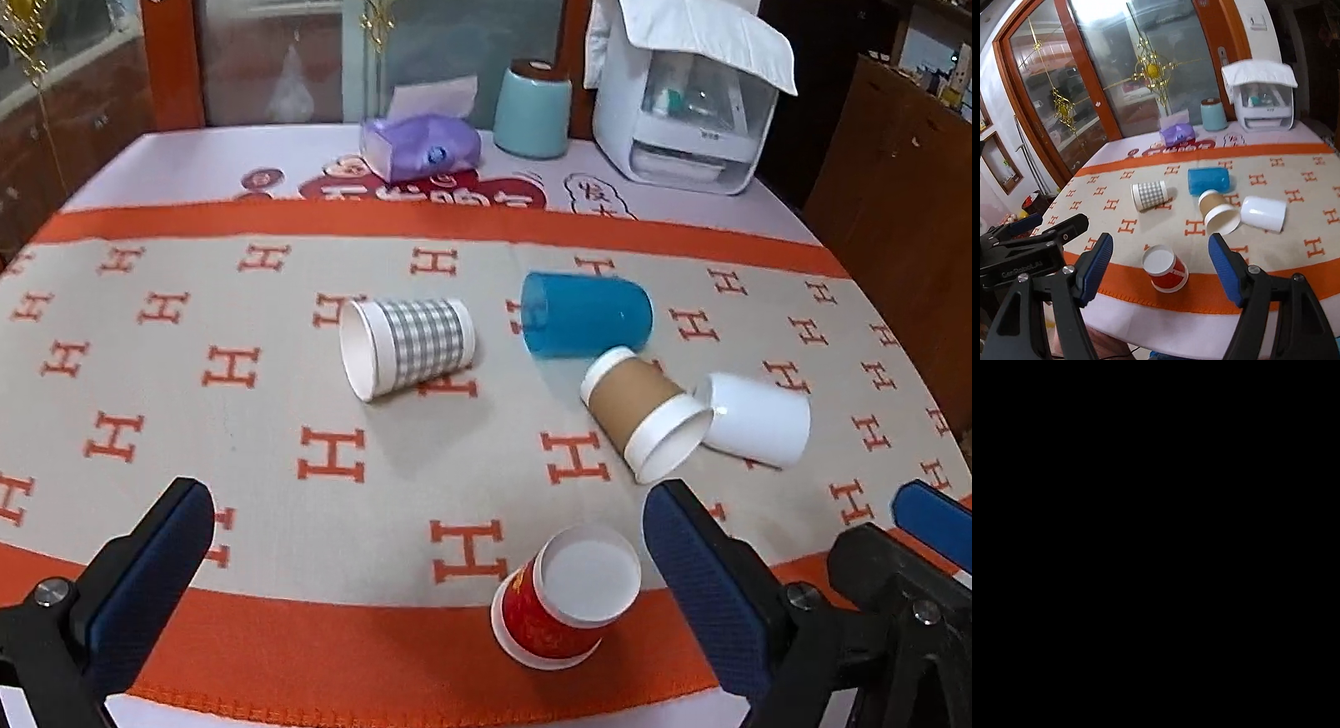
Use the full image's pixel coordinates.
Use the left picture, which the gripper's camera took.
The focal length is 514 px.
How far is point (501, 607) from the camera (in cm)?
25.7
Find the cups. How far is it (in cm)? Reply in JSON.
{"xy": [410, 348], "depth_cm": 35.1}
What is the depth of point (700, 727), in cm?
20.6
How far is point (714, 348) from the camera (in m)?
0.443
